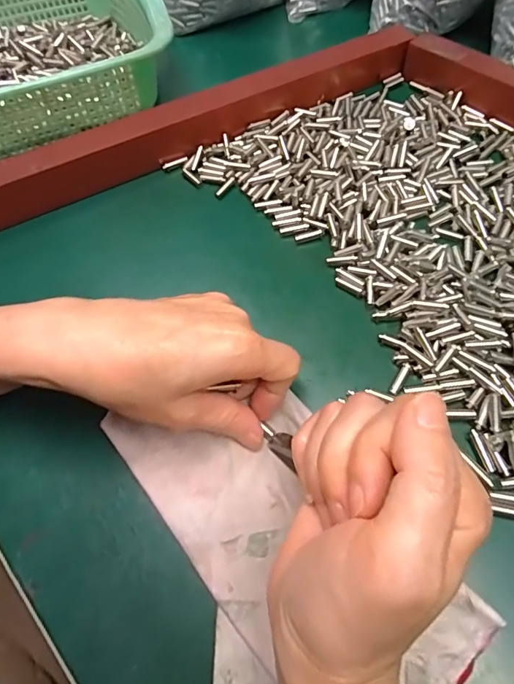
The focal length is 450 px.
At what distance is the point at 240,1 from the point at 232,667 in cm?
51.1

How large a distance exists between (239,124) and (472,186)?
19.2cm

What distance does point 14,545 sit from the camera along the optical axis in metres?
0.249

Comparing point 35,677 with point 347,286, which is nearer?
point 347,286

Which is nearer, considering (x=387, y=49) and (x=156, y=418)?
(x=156, y=418)

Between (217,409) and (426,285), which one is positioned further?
(426,285)

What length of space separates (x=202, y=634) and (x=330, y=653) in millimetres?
101

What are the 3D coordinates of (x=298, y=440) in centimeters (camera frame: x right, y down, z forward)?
(1.8, 3.7, 19.6)

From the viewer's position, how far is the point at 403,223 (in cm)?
29.2

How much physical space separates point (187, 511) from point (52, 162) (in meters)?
0.240

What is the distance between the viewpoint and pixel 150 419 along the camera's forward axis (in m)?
0.215

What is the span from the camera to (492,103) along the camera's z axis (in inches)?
12.98

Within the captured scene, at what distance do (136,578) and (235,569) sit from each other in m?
0.046

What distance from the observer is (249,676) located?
22.3 centimetres

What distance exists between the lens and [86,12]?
41.6 cm

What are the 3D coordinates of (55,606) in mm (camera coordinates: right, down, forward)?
(-90, 114, 239)

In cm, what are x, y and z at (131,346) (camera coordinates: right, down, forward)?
(-5.3, -0.2, 20.1)

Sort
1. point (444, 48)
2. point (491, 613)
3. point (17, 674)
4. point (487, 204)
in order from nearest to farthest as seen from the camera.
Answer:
point (491, 613) → point (487, 204) → point (444, 48) → point (17, 674)

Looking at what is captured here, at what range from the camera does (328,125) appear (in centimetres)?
34.2

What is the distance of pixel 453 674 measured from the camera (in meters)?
0.211

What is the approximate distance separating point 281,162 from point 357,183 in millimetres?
65

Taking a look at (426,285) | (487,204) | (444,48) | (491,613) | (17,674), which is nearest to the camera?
(491,613)

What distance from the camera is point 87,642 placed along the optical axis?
0.233 meters
